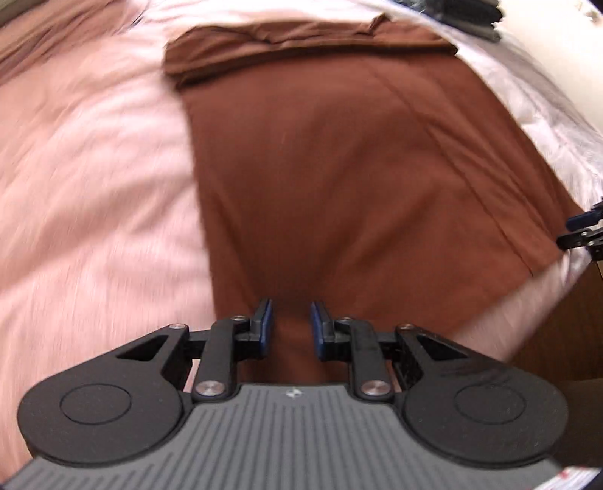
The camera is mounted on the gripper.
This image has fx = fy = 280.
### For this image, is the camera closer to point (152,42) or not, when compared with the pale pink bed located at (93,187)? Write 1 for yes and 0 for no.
0

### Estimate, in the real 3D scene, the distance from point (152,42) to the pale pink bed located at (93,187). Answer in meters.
0.344

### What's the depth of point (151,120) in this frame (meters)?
0.227

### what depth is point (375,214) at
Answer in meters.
0.182

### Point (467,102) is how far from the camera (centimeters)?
27.2

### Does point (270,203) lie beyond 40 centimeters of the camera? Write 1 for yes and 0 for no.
0

